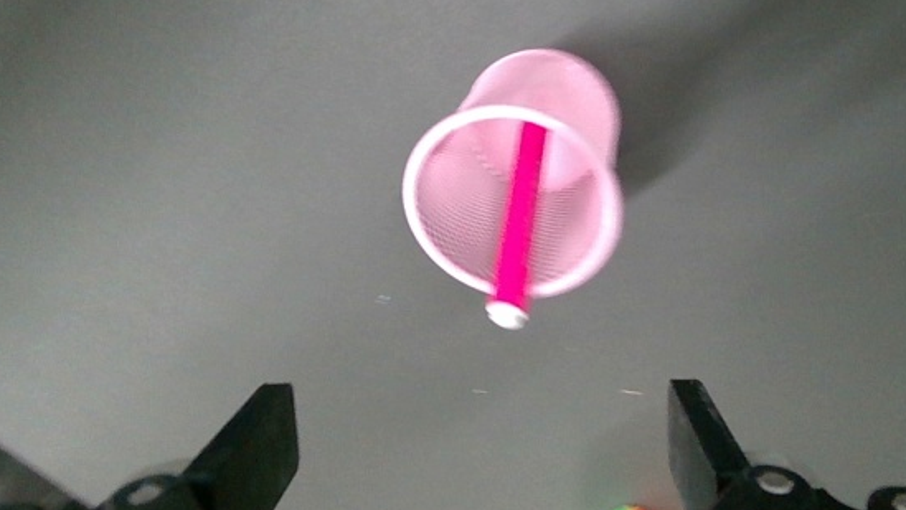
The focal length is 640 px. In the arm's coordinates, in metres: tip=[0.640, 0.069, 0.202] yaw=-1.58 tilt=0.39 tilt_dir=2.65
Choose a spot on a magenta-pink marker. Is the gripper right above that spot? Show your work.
Magenta-pink marker: at (520, 220)
Spot straight below the gripper: (575, 140)
Error right in the picture ~ -0.014 m
Error up in the picture ~ -0.005 m
Picture right, in the arm's axes = (cos(yaw), sin(yaw)) = (cos(-1.58), sin(-1.58)) = (-0.009, -1.000)
Picture up, in the arm's axes = (-sin(yaw), cos(yaw)) = (1.000, -0.009)
Move = error right * picture right + error up * picture up = -0.014 * (-0.009, -1.000) + (-0.005) * (1.000, -0.009) = (-0.005, 0.014) m
New position = tip + move = (0.640, 0.069) + (-0.005, 0.014) = (0.635, 0.083) m
Distance to move = sqrt((-0.005)**2 + 0.014**2) = 0.015 m
Lined up (within 0.02 m)? 0.015 < 0.02, so yes
